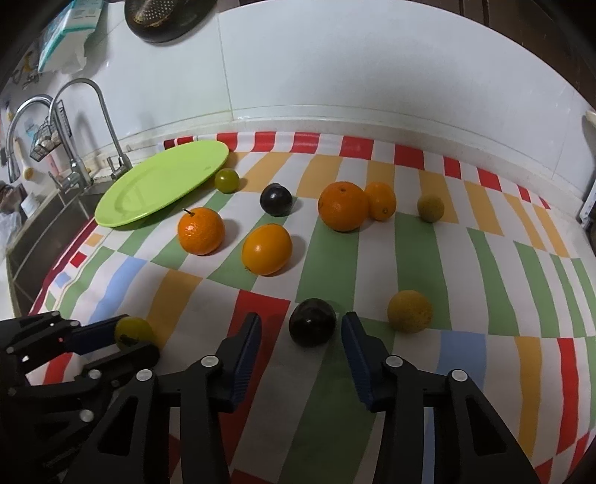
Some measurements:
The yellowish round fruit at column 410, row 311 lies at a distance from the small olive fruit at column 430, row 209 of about 11.4 cm.
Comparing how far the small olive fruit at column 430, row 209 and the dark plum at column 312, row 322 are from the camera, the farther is the small olive fruit.
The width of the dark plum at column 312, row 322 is 2.6 cm.
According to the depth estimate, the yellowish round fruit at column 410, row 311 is 11.6 cm from the camera.
